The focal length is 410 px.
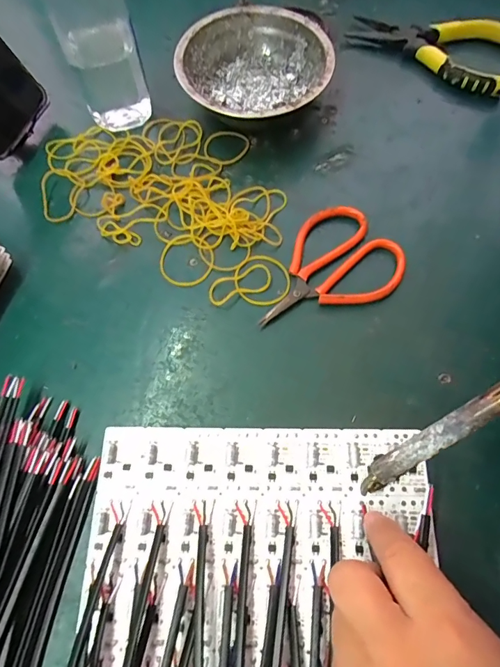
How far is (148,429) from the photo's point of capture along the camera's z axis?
26.5cm

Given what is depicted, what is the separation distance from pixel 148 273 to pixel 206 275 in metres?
0.044

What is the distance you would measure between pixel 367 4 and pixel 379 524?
1.529 feet

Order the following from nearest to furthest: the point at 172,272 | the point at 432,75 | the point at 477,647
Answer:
the point at 477,647, the point at 172,272, the point at 432,75

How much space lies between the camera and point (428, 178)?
330 millimetres

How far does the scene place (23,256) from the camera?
1.051ft

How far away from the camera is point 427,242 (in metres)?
0.310

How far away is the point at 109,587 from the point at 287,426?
13.8 centimetres

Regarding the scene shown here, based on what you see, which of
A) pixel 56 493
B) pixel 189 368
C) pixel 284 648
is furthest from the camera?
pixel 189 368

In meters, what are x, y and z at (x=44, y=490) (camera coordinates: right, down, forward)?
(-0.121, 0.093, 0.241)

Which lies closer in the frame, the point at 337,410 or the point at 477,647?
the point at 477,647

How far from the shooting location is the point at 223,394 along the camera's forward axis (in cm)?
27.5

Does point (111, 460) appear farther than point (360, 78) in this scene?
No

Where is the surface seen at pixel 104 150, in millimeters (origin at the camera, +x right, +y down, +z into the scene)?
(-124, -156, 356)

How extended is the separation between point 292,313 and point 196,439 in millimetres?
110

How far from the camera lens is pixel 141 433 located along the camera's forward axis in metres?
0.264

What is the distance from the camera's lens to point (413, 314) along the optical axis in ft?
0.961

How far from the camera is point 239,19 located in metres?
0.361

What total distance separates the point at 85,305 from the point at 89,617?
197 millimetres

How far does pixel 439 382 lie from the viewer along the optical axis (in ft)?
0.892

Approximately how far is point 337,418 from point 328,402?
0.012m

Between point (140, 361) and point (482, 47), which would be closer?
point (140, 361)

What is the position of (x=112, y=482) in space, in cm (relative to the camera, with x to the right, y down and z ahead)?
(-8.5, 9.2, 25.2)
